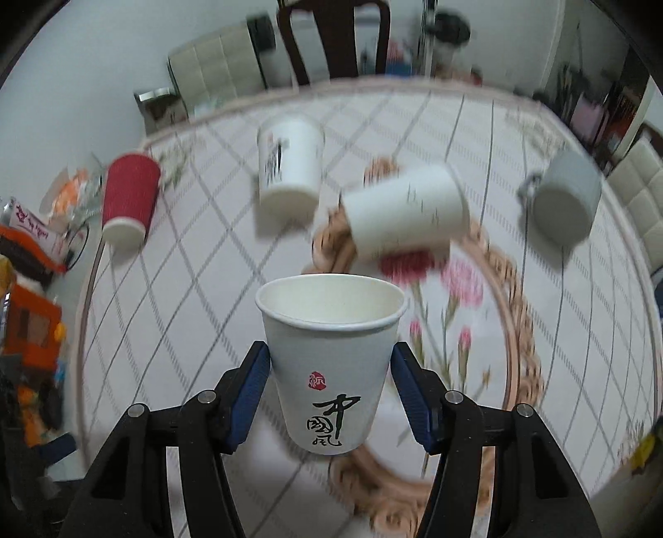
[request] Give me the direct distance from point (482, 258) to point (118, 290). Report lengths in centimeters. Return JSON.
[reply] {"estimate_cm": 41.5}
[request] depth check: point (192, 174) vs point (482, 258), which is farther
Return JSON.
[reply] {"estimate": "point (192, 174)"}
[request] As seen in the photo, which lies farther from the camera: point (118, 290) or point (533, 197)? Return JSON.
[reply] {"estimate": "point (118, 290)"}
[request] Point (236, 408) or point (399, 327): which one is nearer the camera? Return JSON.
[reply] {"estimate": "point (236, 408)"}
